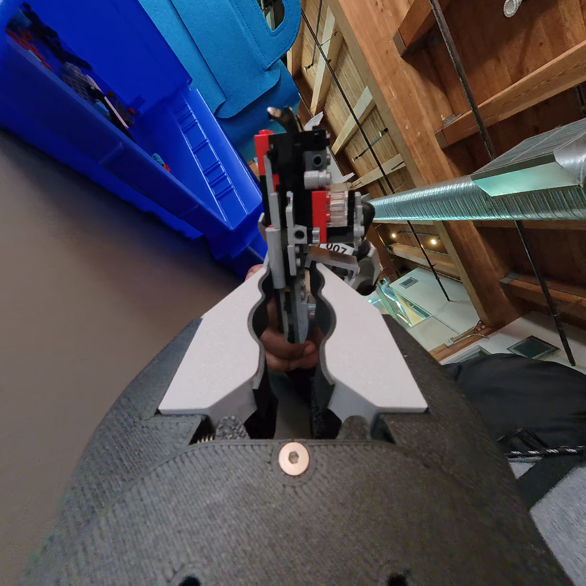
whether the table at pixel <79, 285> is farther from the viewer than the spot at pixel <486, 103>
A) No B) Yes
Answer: A) No
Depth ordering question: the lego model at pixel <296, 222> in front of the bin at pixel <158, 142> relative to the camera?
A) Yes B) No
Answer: A) Yes
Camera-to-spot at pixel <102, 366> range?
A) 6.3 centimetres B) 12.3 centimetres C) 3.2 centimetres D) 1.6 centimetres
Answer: B) 12.3 centimetres
